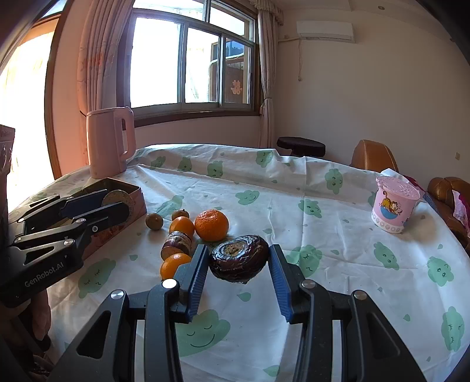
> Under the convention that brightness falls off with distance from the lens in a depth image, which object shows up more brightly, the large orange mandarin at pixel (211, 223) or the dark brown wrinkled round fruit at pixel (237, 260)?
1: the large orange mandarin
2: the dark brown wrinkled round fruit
2
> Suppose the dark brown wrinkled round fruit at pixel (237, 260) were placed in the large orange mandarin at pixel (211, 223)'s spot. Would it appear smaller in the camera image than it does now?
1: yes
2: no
1
